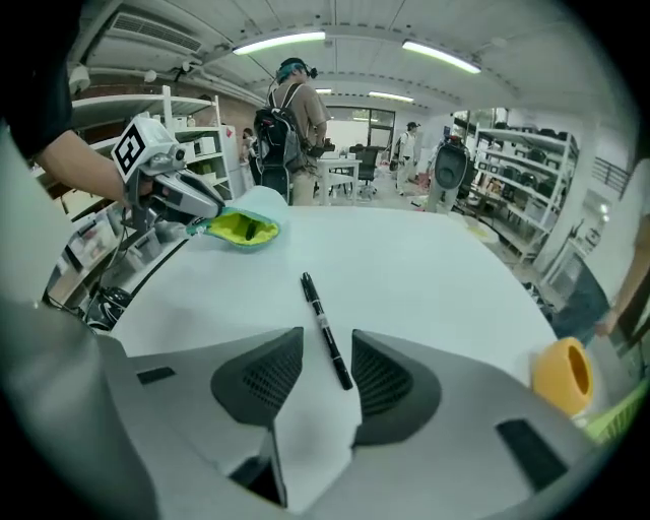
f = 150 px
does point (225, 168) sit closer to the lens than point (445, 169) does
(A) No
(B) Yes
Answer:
A
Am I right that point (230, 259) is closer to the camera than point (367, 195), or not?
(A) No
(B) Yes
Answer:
B
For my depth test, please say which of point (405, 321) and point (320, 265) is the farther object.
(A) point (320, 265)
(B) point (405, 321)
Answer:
A
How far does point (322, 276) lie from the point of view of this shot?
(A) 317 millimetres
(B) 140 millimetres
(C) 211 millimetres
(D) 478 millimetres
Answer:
C
